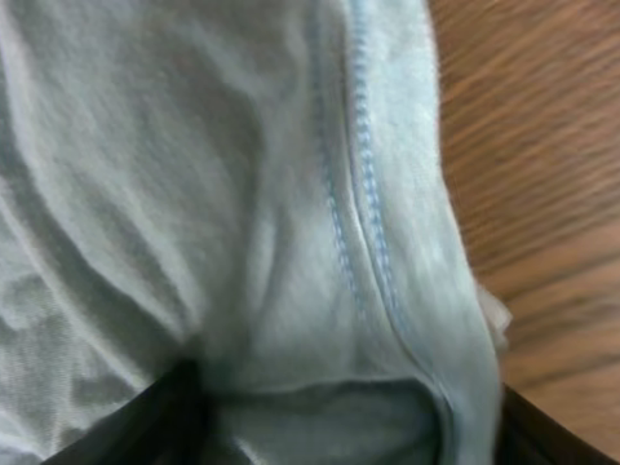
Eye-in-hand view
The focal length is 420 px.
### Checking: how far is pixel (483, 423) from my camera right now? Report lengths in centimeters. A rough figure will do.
The depth is 7 centimeters.

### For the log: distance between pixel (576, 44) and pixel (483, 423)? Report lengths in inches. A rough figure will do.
About 3 inches.

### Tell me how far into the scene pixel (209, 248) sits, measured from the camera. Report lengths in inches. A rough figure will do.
The camera is 3 inches from pixel (209, 248).

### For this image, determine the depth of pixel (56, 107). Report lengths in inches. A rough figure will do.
I'd estimate 4 inches.

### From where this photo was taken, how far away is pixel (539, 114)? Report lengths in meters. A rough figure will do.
Looks like 0.08 meters.

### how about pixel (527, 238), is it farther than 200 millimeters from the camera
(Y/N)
N

